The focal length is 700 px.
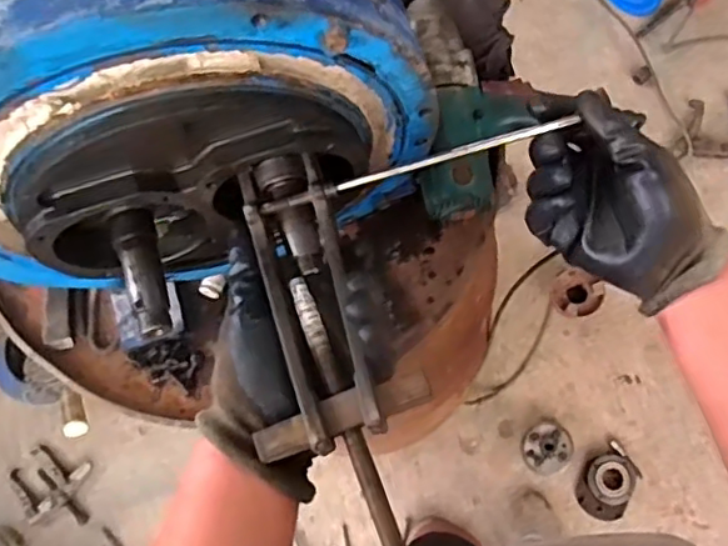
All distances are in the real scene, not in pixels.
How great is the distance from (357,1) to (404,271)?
35.2cm

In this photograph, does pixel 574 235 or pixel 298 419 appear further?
pixel 574 235

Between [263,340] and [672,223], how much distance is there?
0.284m

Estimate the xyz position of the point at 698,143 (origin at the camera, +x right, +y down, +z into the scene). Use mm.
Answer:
(847, -330, 1666)

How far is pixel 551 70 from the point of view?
180.9 centimetres

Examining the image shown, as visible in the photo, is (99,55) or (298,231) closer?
(99,55)

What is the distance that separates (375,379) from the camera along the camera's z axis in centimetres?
45.7

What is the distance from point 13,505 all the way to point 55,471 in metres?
0.140

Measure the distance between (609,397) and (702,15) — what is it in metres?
1.067

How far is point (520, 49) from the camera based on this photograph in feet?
5.995

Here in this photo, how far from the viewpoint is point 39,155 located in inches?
17.25

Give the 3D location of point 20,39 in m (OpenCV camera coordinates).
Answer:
(-0.162, -0.113, 0.360)

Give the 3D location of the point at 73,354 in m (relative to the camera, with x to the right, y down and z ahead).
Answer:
(-0.290, 0.082, 0.754)

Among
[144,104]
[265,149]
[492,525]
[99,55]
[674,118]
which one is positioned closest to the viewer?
[99,55]

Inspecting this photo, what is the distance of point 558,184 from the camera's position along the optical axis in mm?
452

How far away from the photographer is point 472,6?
29.16 inches

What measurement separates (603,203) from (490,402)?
1.132 metres

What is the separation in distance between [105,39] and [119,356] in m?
0.453

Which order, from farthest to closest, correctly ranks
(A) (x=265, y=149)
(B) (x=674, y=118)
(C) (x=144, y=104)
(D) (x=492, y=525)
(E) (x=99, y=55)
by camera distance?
(B) (x=674, y=118) > (D) (x=492, y=525) > (A) (x=265, y=149) > (C) (x=144, y=104) > (E) (x=99, y=55)

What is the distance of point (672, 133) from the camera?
5.556ft

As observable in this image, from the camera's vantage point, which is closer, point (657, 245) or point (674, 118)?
point (657, 245)

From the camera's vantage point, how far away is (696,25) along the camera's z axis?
176.8 cm

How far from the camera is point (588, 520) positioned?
1.440 meters
